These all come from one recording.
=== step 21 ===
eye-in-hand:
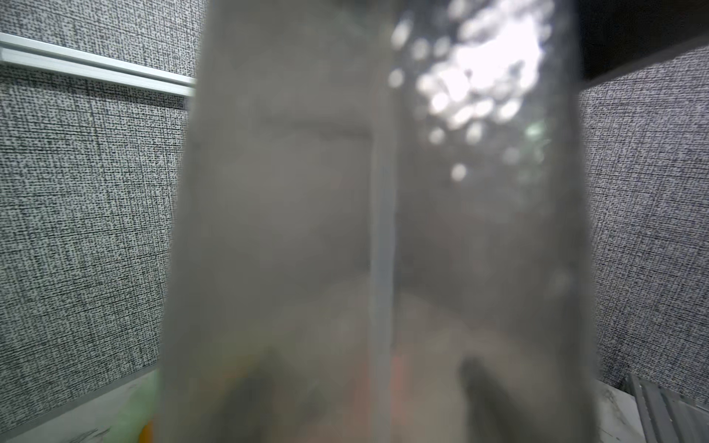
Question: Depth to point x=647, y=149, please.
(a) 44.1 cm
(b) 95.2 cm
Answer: a

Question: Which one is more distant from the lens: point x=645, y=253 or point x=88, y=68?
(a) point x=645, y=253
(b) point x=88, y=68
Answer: a

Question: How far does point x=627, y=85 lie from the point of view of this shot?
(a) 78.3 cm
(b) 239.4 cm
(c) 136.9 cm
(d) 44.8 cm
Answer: d

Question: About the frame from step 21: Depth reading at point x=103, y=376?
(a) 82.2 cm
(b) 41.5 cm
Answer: b

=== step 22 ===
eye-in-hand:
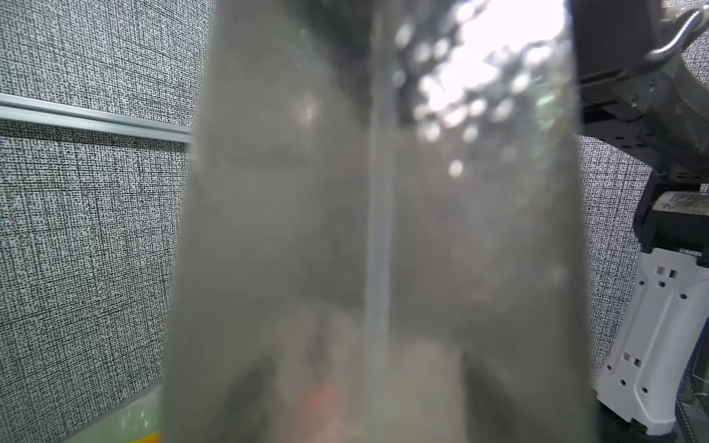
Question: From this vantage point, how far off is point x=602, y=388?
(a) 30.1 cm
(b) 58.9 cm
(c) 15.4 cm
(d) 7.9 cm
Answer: a

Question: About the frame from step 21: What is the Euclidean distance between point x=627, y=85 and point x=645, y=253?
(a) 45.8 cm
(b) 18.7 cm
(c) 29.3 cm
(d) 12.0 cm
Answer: c

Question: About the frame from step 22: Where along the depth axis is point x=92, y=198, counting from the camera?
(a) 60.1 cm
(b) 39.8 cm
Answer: b

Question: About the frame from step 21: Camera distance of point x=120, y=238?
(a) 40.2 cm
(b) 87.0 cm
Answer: a

